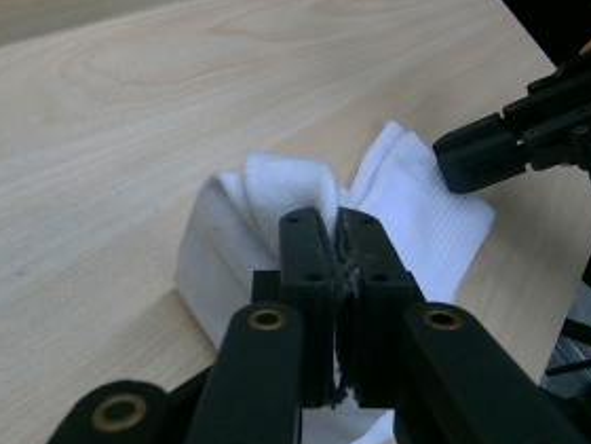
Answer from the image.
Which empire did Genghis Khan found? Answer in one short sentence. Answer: Genghis Khan founded the Mongol Empire.
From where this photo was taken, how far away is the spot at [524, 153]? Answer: Roughly 23.6 cm from the viewpoint.
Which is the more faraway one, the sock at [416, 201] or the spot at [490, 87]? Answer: the spot at [490, 87]
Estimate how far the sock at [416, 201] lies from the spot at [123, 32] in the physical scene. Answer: Roughly 17.2 cm in a straight line.
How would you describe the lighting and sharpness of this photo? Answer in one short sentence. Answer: The photo is rather dim and slightly soft.
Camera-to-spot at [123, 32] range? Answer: Maybe 20.8 cm.
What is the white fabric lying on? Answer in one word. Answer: Table
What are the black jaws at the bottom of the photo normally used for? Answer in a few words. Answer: Gripping and picking up objects
